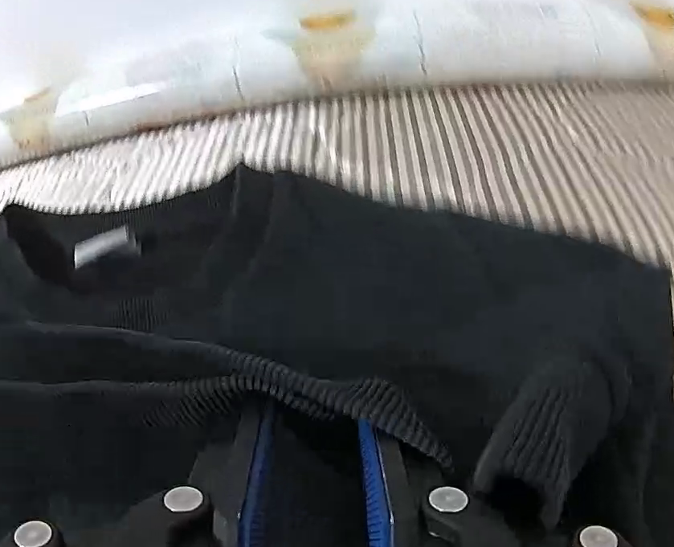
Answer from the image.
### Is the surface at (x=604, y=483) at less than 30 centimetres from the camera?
yes

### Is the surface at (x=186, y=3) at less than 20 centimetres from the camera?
no

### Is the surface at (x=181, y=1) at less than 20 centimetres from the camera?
no

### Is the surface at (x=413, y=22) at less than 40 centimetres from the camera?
yes

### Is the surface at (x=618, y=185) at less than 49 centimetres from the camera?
yes

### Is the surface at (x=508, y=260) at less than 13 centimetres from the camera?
no

